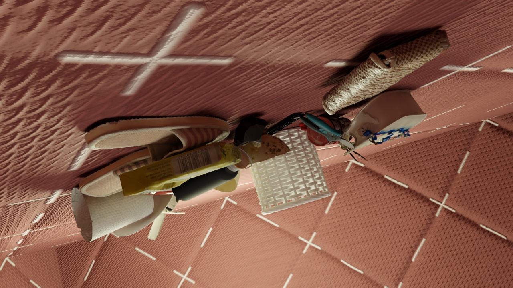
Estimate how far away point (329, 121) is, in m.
0.81
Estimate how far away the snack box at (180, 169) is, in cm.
62.6
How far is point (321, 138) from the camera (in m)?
0.88
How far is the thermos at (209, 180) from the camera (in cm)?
74.9
